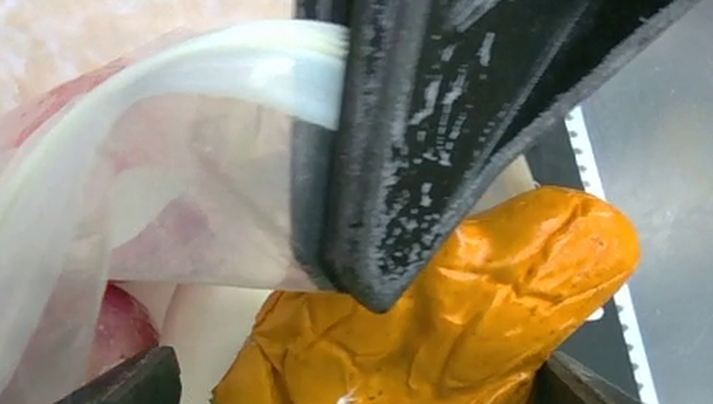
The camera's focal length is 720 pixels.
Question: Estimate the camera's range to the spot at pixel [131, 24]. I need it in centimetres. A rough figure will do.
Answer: 37

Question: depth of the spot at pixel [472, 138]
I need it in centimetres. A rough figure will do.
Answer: 10

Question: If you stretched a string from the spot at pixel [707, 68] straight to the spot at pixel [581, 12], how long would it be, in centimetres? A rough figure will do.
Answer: 44

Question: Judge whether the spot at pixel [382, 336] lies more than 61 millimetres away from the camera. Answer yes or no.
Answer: Yes.

